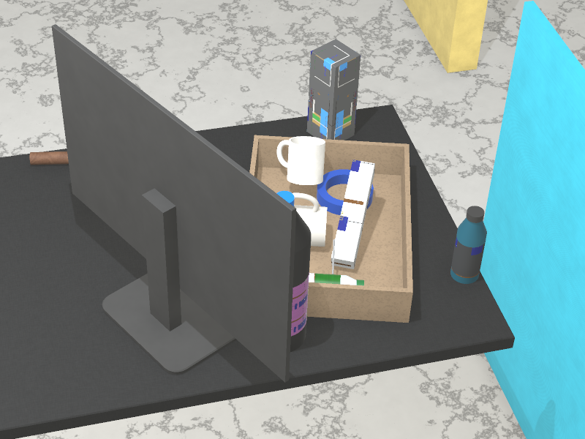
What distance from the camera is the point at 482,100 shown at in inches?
148.77

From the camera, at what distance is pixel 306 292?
1944mm

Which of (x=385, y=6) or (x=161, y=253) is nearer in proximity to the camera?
(x=161, y=253)

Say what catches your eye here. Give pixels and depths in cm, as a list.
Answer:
- box [333,91]: 232.2 cm
- mug [303,159]: 224.1 cm

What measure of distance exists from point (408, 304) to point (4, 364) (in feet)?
2.240

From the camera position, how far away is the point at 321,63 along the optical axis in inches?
90.94

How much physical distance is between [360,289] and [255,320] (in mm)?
262

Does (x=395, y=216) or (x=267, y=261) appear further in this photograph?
(x=395, y=216)

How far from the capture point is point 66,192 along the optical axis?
229.2cm

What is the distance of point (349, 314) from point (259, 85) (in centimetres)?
184.9

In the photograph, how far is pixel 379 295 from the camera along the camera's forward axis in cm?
202.7

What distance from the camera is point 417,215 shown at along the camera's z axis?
227.4 cm

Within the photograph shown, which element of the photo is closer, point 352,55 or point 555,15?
point 352,55

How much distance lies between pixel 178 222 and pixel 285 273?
0.263 meters

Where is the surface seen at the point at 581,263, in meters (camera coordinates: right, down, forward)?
(0.574, 0.086, 2.374)

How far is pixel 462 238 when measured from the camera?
81.85 inches

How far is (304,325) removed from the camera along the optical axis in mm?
2000

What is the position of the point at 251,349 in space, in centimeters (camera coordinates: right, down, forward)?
(-6.4, 20.4, 187.8)
